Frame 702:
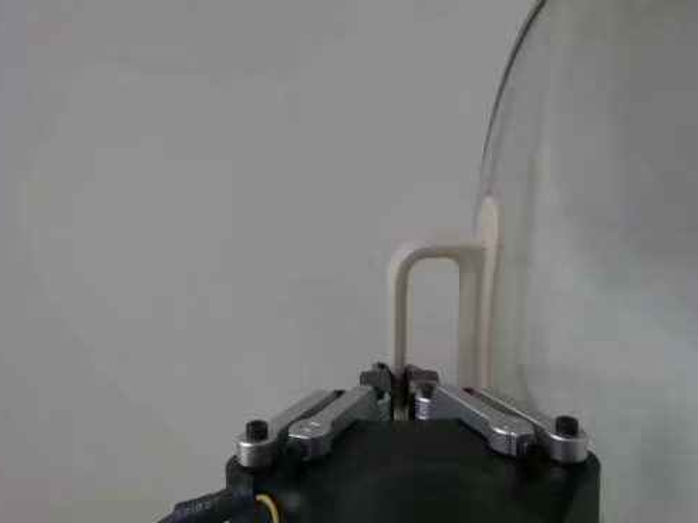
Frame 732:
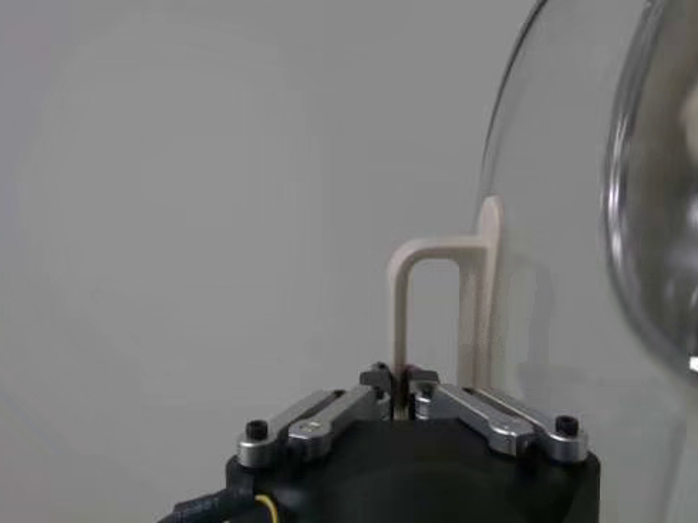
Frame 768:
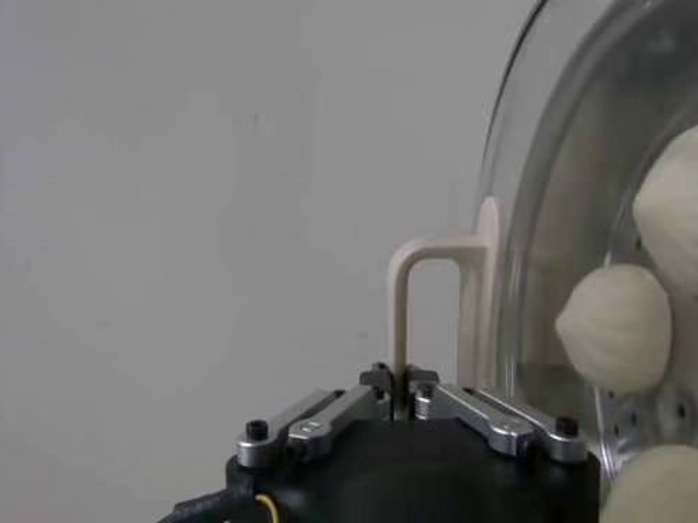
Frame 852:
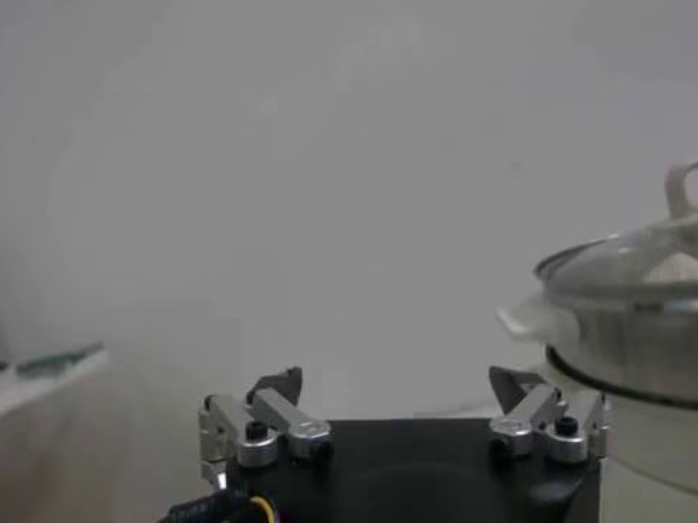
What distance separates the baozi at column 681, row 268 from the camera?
40.1 cm
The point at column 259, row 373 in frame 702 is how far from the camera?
56.9 cm
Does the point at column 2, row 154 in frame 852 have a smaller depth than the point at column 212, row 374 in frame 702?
nope
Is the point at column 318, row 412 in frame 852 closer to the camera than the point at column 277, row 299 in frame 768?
nope
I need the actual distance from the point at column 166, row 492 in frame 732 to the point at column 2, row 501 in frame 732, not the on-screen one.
24.3 cm
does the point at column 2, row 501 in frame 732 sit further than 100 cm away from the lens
nope
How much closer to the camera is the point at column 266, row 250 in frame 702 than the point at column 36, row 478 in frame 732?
9.2 cm
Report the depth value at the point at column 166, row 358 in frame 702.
57.4 cm
